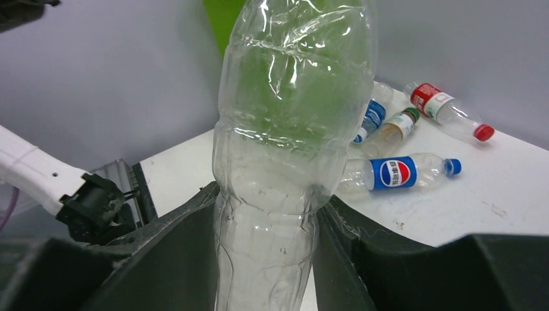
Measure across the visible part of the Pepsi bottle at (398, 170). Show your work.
True span ≈ 5.3 cm
Edge pixels: (398, 157), (400, 187)
Apparent span = sqrt((400 - 398)^2 + (187 - 157)^2) = 30 px
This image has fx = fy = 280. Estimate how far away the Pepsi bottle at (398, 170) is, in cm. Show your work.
Depth = focal length * true span / apparent span = 280 * 5.3 / 30 = 49.5 cm
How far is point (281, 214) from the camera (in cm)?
10.7
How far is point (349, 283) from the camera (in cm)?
7.0
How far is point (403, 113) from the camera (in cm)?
61.6
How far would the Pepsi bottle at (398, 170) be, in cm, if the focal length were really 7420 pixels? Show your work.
Depth = focal length * true span / apparent span = 7420 * 5.3 / 30 = 1310.9 cm
